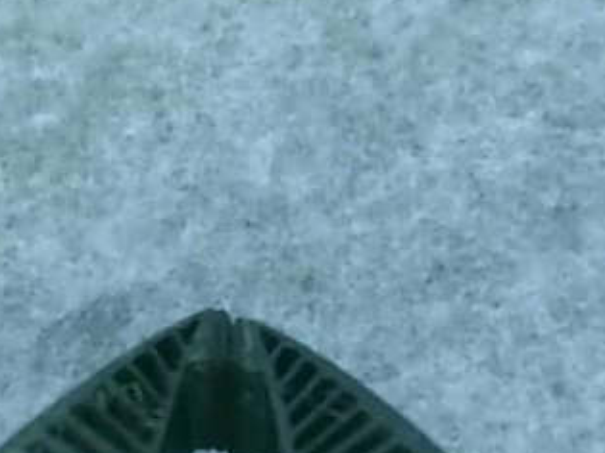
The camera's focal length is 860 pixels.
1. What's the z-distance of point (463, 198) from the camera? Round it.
approx. 14 cm
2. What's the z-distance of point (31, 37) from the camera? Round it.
approx. 15 cm
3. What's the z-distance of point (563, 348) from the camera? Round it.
approx. 14 cm
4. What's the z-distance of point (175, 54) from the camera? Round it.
approx. 15 cm
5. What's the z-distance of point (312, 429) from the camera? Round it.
approx. 10 cm
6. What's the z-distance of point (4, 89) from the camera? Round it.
approx. 15 cm
